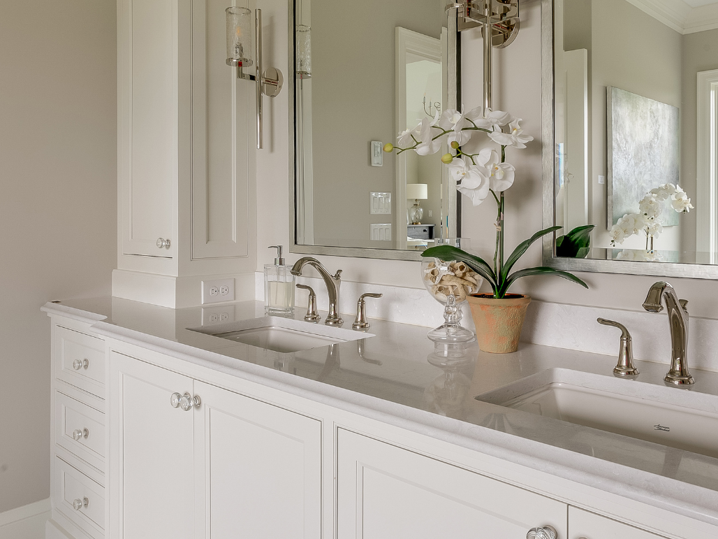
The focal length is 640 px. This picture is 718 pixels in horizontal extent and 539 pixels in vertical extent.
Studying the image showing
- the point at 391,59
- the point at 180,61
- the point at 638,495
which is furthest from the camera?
the point at 180,61

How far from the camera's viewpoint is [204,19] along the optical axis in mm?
2251

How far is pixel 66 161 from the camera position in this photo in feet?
7.94

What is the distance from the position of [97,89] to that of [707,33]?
2.13m

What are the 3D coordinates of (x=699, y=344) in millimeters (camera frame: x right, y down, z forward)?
(684, 150, 1232)

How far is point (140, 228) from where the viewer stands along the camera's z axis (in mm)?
2413

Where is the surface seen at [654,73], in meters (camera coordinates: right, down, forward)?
(0.63, -0.41, 1.27)

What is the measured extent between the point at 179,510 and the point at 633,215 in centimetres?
128

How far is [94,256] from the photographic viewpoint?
2.51 m

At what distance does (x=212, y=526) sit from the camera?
60.1 inches

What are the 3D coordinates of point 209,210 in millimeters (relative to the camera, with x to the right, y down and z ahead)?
(-517, -210, 2285)

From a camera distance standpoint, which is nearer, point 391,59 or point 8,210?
point 391,59

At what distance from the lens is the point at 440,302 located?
5.07ft

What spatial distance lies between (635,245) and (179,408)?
112 centimetres

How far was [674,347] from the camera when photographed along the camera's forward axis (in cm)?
116

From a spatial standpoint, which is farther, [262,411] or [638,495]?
[262,411]

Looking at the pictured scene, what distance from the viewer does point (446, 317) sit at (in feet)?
4.89

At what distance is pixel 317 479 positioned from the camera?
124 cm

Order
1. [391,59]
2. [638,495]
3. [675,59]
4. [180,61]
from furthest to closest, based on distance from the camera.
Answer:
[180,61] > [391,59] > [675,59] > [638,495]

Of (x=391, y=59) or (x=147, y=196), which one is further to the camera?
(x=147, y=196)

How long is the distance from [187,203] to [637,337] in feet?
4.98

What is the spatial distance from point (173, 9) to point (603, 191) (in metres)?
1.60

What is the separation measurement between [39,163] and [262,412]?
59.7 inches
